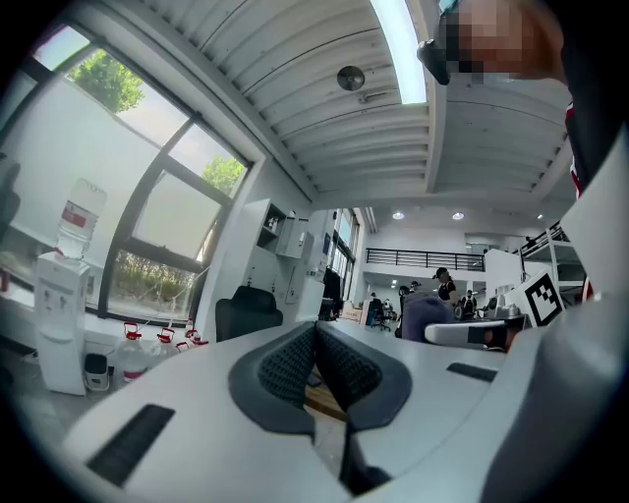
[request] I'd like the distance from the camera to the chair near (246, 312). Answer missing if you can't see it.
[reply] ~1.05 metres
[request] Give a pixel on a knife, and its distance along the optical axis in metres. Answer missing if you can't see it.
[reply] missing
[request] How far does the camera sit from the surface at (206, 128)?
[reply] ~1.25 metres
